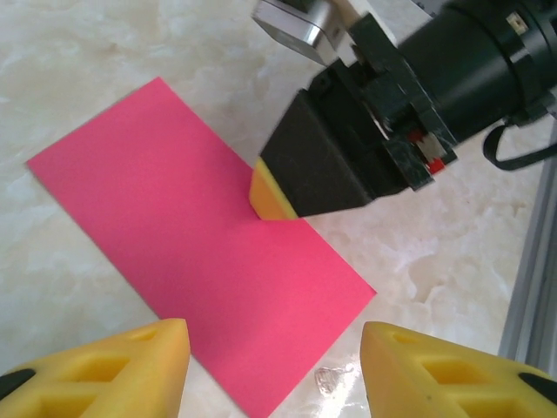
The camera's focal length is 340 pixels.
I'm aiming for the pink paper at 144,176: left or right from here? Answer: left
